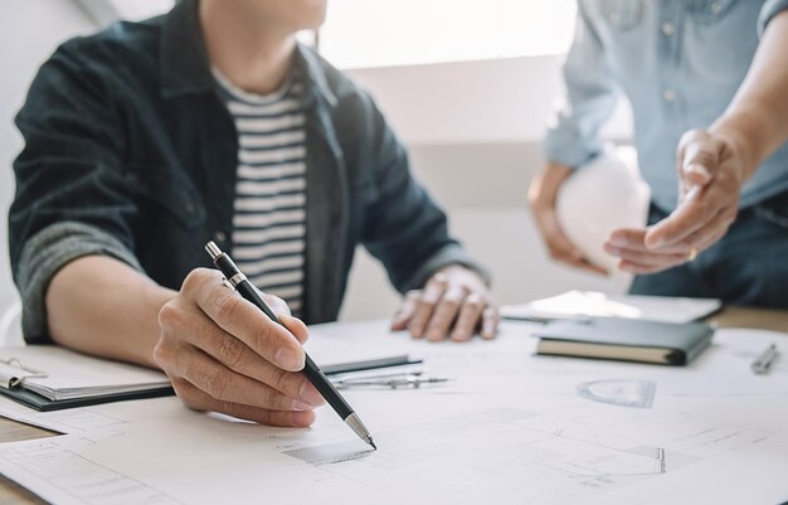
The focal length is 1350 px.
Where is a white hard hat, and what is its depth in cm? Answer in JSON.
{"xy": [603, 203], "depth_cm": 203.1}
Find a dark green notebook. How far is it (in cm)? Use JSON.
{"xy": [626, 340], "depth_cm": 142.9}
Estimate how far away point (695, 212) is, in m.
1.429
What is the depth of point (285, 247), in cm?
178.0
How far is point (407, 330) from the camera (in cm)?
159.5
